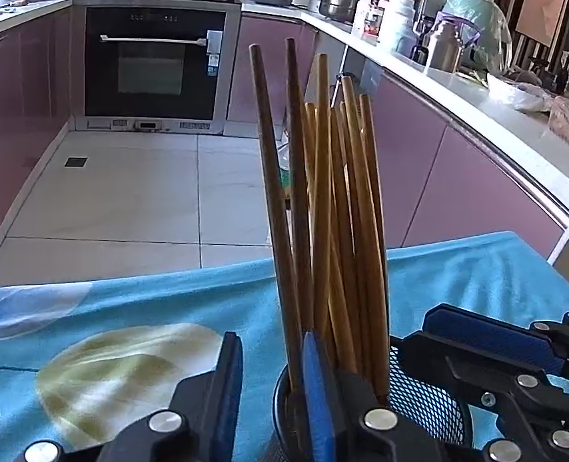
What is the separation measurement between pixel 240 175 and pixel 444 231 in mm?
1321

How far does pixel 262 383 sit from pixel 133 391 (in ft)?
0.28

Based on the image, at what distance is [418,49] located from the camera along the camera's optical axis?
1.14 m

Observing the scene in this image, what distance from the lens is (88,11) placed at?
5.827 ft

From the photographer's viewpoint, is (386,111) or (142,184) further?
(142,184)

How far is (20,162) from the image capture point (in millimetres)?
1445

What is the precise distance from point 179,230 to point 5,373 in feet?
4.58

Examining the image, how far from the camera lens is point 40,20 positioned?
55.22 inches

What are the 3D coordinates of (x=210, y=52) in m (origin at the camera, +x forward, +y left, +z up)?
(2.062, 0.394, 0.972)

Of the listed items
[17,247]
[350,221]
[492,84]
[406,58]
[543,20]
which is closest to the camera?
[350,221]

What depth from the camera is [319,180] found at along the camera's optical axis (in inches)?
6.42

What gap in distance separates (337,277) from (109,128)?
7.770ft

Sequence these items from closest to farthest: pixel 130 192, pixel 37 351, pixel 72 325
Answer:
pixel 37 351, pixel 72 325, pixel 130 192

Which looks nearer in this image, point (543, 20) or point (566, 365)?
point (566, 365)

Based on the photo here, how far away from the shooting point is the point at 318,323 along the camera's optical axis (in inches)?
6.27

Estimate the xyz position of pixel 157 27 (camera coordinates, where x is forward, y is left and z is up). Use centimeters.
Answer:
(192.2, 66.7, 109.0)

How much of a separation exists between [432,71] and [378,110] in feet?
0.81

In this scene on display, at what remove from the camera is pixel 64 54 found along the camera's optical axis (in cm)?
186.6

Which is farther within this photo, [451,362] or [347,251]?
[347,251]

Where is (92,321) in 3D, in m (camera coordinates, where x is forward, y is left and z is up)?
(0.270, 0.139, -0.066)

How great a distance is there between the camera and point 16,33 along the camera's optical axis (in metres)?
1.17

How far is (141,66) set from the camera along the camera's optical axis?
204.2 cm

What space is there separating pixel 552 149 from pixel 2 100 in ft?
5.39
